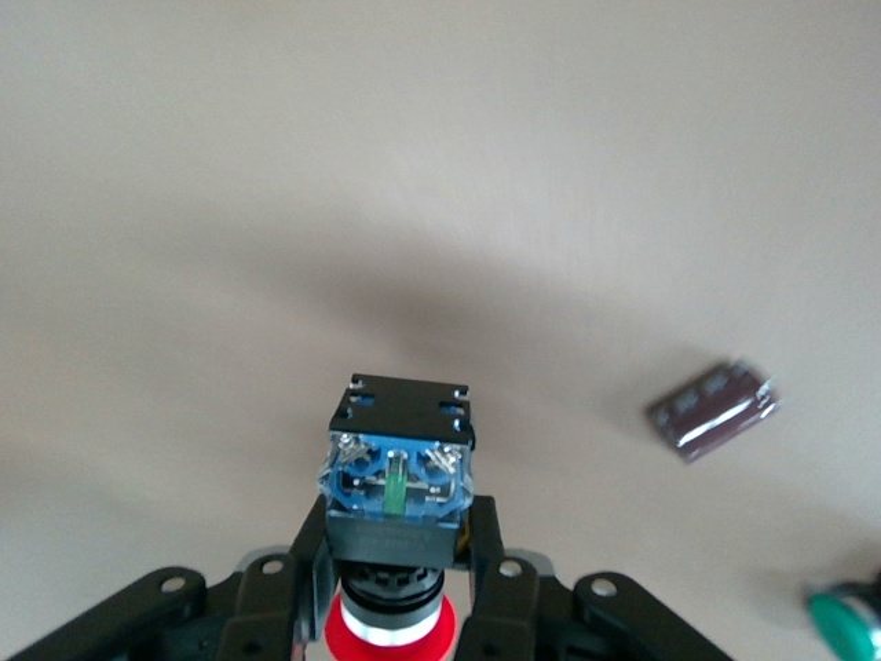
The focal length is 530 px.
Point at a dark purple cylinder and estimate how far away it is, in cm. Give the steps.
Pixel: (712, 408)
Endpoints: (695, 377), (731, 437)
Apparent span = sqrt((731 - 695)^2 + (437 - 377)^2) = 70 px
Actual span ≈ 3.3 cm
Depth = focal length * actual span / apparent span = 530 * 3.3 / 70 = 25.0 cm
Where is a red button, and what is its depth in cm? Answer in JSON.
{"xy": [399, 484], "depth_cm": 12.9}
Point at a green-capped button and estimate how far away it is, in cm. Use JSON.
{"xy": [847, 618], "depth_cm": 27.2}
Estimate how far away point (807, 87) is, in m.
0.24
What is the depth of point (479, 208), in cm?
25.9
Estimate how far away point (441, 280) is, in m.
0.27
